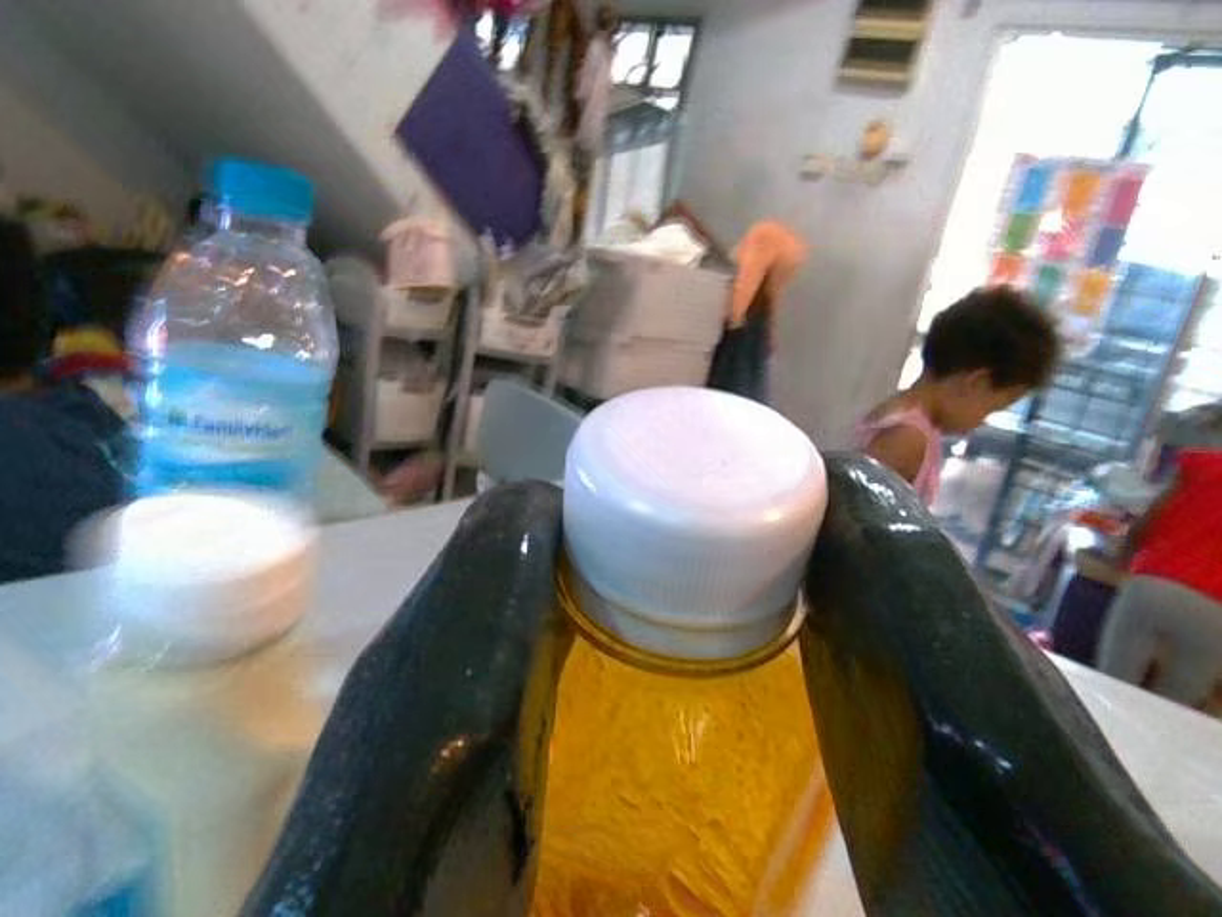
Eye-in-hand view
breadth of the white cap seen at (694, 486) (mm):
26
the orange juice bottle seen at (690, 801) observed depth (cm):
9.7
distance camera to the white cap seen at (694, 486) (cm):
7.8
